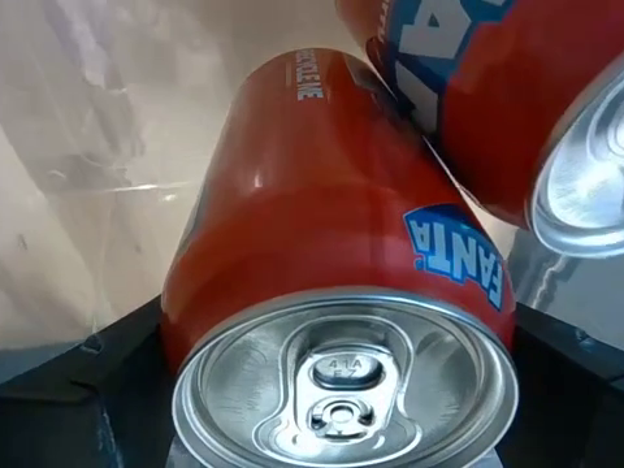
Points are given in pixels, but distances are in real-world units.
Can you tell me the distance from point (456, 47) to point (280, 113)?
3.9 centimetres

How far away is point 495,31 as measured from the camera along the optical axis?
70 millimetres

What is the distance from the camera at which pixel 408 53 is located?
0.092m

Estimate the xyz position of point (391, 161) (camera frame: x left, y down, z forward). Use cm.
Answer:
(-1.5, -1.3, 8.0)

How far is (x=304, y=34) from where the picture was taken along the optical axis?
0.562ft

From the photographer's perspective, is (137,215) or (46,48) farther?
(137,215)

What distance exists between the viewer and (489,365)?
0.241 ft

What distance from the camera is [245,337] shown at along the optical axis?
67mm

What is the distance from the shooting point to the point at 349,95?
10.0 centimetres

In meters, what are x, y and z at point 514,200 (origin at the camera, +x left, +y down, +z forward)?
(-0.036, -0.006, 0.078)

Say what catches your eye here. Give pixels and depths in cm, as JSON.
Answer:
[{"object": "red Fanta can", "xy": [333, 312], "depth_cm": 6.5}]

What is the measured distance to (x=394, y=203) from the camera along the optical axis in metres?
0.070

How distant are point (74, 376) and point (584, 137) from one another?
8.5cm

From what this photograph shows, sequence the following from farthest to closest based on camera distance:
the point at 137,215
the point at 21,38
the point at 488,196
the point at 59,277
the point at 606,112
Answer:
the point at 59,277
the point at 137,215
the point at 21,38
the point at 488,196
the point at 606,112

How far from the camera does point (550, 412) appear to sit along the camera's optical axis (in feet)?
0.249

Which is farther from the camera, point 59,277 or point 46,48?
point 59,277

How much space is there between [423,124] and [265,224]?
4.7cm
